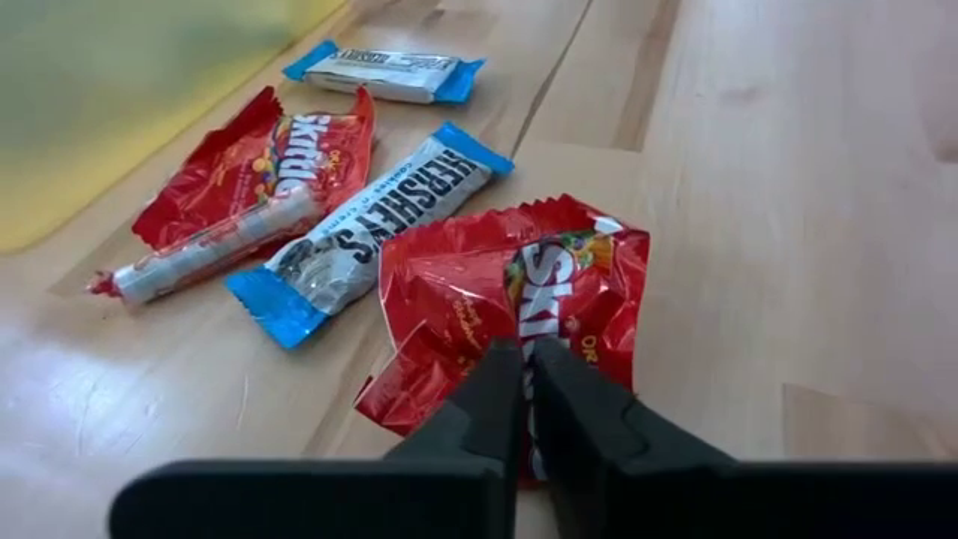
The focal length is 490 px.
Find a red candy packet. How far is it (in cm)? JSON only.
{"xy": [527, 271], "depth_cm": 11.4}
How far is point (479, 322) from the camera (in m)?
0.109
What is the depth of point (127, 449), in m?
0.118
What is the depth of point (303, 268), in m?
0.139
